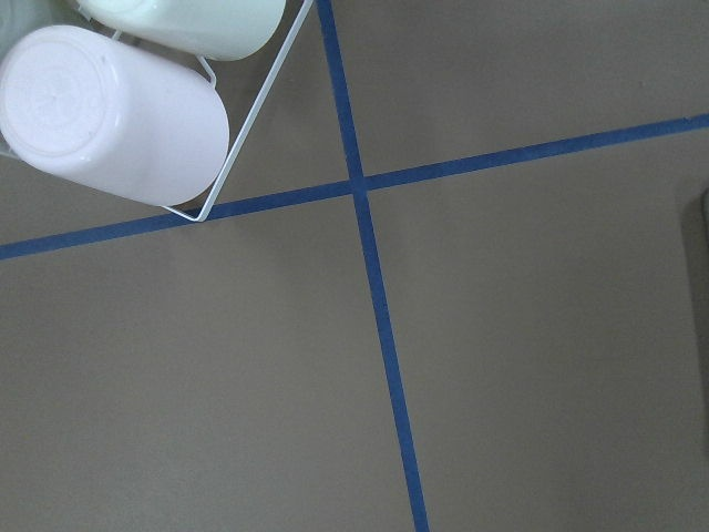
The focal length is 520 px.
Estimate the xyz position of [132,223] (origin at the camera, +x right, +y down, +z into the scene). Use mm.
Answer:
(-155, -32, 359)

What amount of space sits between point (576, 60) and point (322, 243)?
0.216 m

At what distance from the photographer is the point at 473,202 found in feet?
1.180

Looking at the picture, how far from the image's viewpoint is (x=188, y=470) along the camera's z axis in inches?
14.54

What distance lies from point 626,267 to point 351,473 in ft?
0.799

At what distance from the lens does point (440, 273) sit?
362 millimetres

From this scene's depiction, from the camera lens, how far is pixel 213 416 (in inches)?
14.46

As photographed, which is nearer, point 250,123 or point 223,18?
point 223,18

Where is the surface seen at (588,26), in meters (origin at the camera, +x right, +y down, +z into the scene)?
(0.161, -0.167, 0.353)

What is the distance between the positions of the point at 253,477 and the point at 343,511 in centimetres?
7.0

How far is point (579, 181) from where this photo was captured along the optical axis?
35.9 centimetres

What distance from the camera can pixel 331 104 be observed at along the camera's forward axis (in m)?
0.355

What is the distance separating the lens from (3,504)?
14.57 inches

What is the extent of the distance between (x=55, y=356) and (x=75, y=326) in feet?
0.086

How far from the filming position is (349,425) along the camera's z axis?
1.208 feet

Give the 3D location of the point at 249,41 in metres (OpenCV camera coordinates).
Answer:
(-0.054, -0.116, 0.263)

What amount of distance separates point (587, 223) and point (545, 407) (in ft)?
0.438

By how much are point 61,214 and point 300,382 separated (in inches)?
8.05

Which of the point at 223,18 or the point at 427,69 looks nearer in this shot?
the point at 223,18

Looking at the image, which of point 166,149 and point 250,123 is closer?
point 166,149

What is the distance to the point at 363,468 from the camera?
370 millimetres
